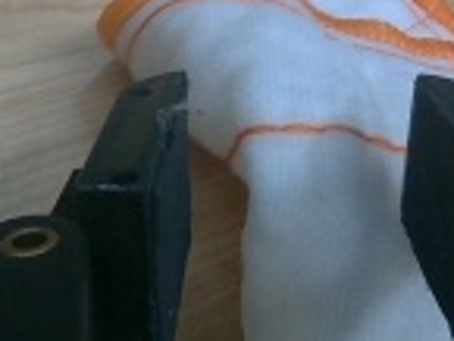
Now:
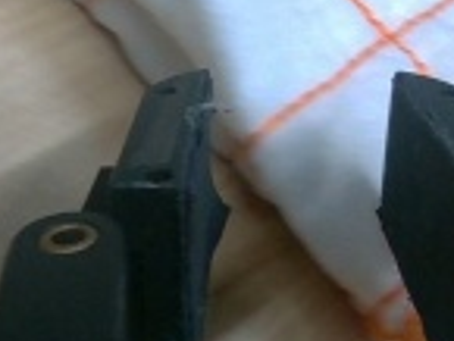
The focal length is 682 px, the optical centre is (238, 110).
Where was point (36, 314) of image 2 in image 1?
on the gripper
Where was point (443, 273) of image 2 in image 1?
on the gripper
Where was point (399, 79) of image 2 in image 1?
on the gripper
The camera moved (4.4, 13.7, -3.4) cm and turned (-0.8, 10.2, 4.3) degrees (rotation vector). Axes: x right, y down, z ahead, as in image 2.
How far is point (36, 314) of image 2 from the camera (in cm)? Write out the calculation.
Same point in image 1: it moves with the camera, so can't triangulate
Estimated depth ≈ 6.0 cm
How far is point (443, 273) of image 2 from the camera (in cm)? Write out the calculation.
Same point in image 1: it moves with the camera, so can't triangulate
Estimated depth ≈ 8.0 cm
